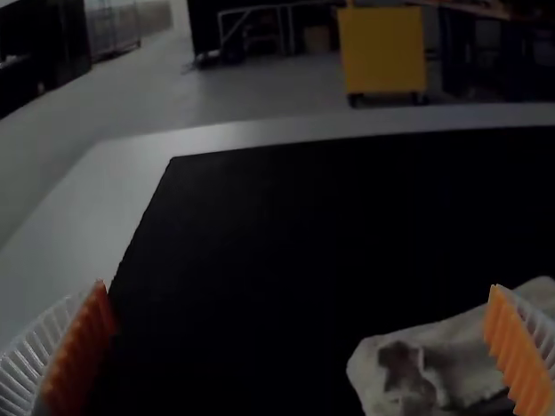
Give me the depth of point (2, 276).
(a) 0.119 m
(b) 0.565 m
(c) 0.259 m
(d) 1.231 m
(b) 0.565 m
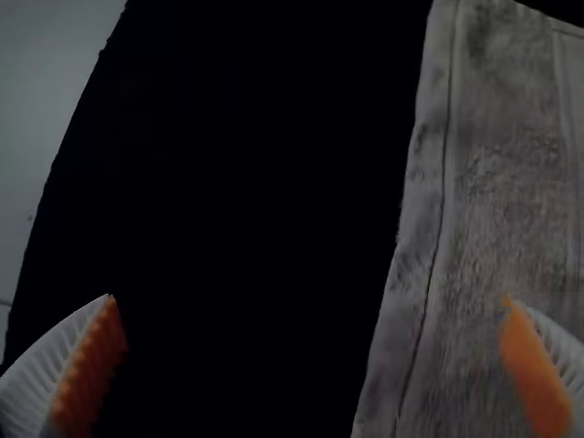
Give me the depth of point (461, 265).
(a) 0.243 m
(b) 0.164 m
(b) 0.164 m
